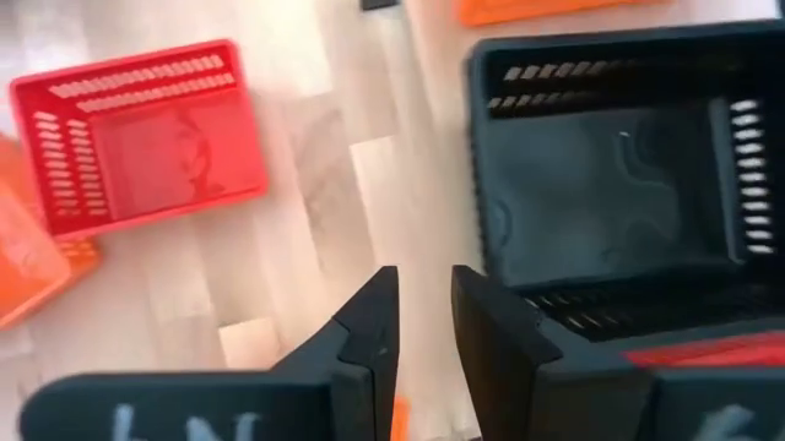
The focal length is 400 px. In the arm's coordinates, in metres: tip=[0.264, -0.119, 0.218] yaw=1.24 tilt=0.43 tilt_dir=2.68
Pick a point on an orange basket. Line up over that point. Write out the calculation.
Orange basket: pixel (44, 263)
Going straight down, the gripper lands at: (386, 261)
Offset right in the image ~ -0.279 m
Offset up in the image ~ -0.003 m
Image right, in the arm's axes = (cos(yaw), sin(yaw)) = (cos(1.24), sin(1.24)) = (0.325, 0.946)
Image up, in the arm's axes = (-sin(yaw), cos(yaw)) = (-0.946, 0.325)
Move = offset right * image right + offset up * image up = -0.279 * (0.325, 0.946) + (-0.003) * (-0.946, 0.325) = (-0.088, -0.265) m
Target = tip + move = (0.264, -0.119) + (-0.088, -0.265) = (0.176, -0.384) m
Length of the move = sqrt((-0.088)**2 + (-0.265)**2) = 0.279 m
Already lined up (within 0.02 m)? 0.279 >= 0.02, so no
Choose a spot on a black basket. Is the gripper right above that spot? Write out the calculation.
Black basket: pixel (628, 128)
Going straight down, the gripper lands at: (386, 261)
Offset right in the image ~ 0.218 m
Offset up in the image ~ 0.120 m
Image right, in the arm's axes = (cos(yaw), sin(yaw)) = (cos(1.24), sin(1.24)) = (0.325, 0.946)
Image up, in the arm's axes = (-sin(yaw), cos(yaw)) = (-0.946, 0.325)
Move = offset right * image right + offset up * image up = 0.218 * (0.325, 0.946) + 0.120 * (-0.946, 0.325) = (-0.043, 0.245) m
Target = tip + move = (0.264, -0.119) + (-0.043, 0.245) = (0.221, 0.126) m
Length of the move = sqrt((-0.043)**2 + 0.245**2) = 0.249 m
Lined up (within 0.02 m)? 0.249 >= 0.02, so no
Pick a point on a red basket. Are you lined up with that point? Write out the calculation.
Red basket: pixel (140, 136)
Going straight down, the gripper lands at: (386, 261)
Offset right in the image ~ -0.207 m
Offset up in the image ~ 0.103 m
Image right, in the arm's axes = (cos(yaw), sin(yaw)) = (cos(1.24), sin(1.24)) = (0.325, 0.946)
Image up, in the arm's axes = (-sin(yaw), cos(yaw)) = (-0.946, 0.325)
Move = offset right * image right + offset up * image up = -0.207 * (0.325, 0.946) + 0.103 * (-0.946, 0.325) = (-0.165, -0.162) m
Target = tip + move = (0.264, -0.119) + (-0.165, -0.162) = (0.099, -0.281) m
Length of the move = sqrt((-0.165)**2 + (-0.162)**2) = 0.231 m
Lined up (within 0.02 m)? 0.231 >= 0.02, so no
